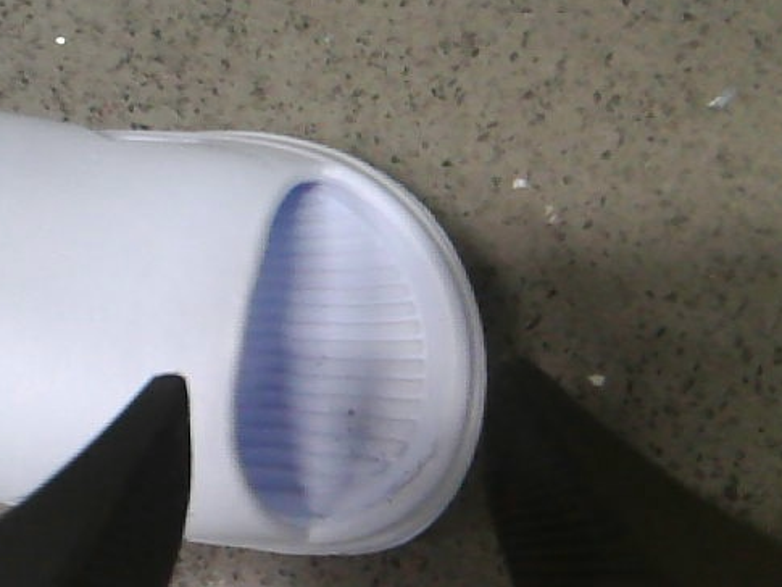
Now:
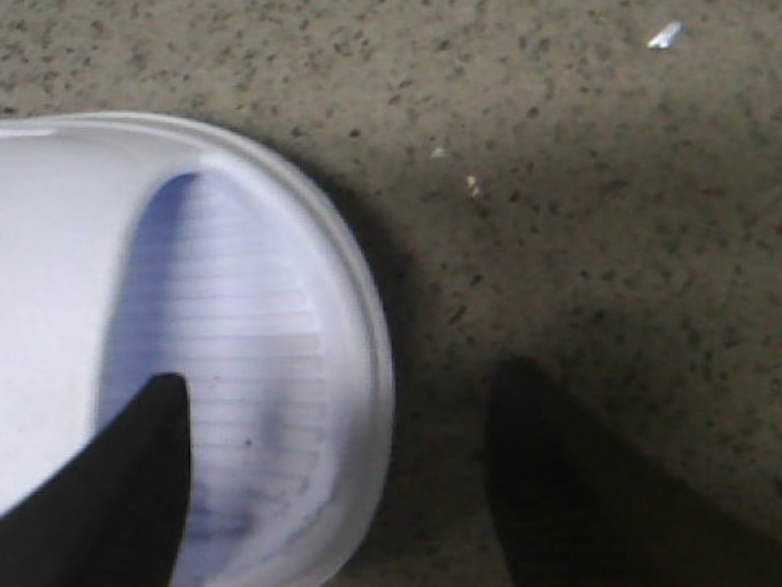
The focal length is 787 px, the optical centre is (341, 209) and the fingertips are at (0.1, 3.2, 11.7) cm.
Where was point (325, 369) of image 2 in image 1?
[424, 351]
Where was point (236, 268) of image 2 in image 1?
[350, 264]
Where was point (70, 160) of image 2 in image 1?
[214, 163]
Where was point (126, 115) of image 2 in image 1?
[253, 134]
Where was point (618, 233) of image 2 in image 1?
[680, 260]
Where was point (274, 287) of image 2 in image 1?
[382, 282]
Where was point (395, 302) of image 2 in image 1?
[483, 304]
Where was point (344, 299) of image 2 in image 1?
[446, 292]
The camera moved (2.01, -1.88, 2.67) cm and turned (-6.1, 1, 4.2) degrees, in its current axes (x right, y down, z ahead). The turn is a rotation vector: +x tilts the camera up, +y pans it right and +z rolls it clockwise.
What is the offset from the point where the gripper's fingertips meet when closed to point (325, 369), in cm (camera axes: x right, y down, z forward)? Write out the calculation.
Same point in image 1: (424, 351)
Lens distortion: small
Corrected for the turn = (424, 351) rotated by (6.1, -1, -4.2) degrees = (416, 260)
Parallax in y = 260 - 369 = -109 px
Pixels from centre = 260 - 209 = 51 px
Depth = (focal length * move down - pixels from centre * move ahead) / parallax = (787 * (-1.88) - 51 * 2.67) / (-109) = (-1479.56 - 136.17) / (-109) = -1615.73 / (-109) = 14.8 cm
Right of the camera = (x - centre x) * depth / focal length = (325 - 341) * 14.8 / 787 = -0.3 cm
Down from the camera = (y - centre y) * depth / focal length = (369 - 209) * 14.8 / 787 = 3.0 cm
Offset = (right, down, depth) - fingertips = (-0.3, 3.0, 14.8) - (0.1, 3.2, 11.7) = (-0.4, -0.2, 3.1) cm
Between the fingers? no
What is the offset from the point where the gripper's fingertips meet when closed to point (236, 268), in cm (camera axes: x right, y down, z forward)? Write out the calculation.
Same point in image 1: (350, 264)
Lens distortion: small
Corrected for the turn = (350, 264) rotated by (6.1, -1, -4.2) degrees = (337, 180)
Parallax in x = 337 - 236 = 101 px
Pixels from centre = 337 - 341 = -4 px
Depth = (focal length * move right - pixels from centre * move ahead) / parallax = (787 * 2.01 - (-4) * 2.67) / 101 = (1581.87 - (-10.68)) / 101 = 1592.55 / 101 = 15.8 cm
Right of the camera = (x - centre x) * depth / focal length = (236 - 341) * 15.8 / 787 = -2.1 cm
Down from the camera = (y - centre y) * depth / focal length = (268 - 209) * 15.8 / 787 = 1.2 cm
Offset = (right, down, depth) - fingertips = (-2.1, 1.2, 15.8) - (0.1, 3.2, 11.7) = (-2.2, -2.0, 4.1) cm
Between the fingers? no
